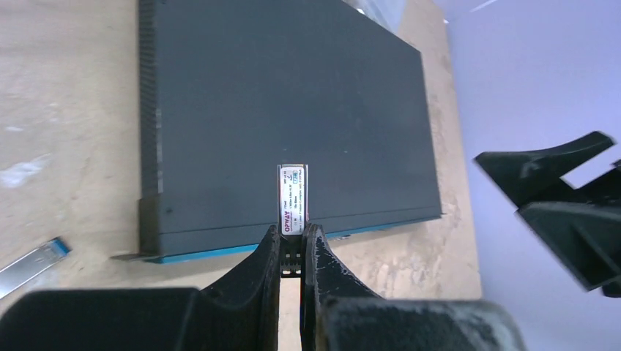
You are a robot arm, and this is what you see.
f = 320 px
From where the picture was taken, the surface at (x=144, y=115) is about 24 cm away.
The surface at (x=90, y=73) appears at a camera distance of 23 cm.
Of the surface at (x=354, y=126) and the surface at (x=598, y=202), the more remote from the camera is the surface at (x=354, y=126).
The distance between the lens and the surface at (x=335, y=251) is 39 cm.
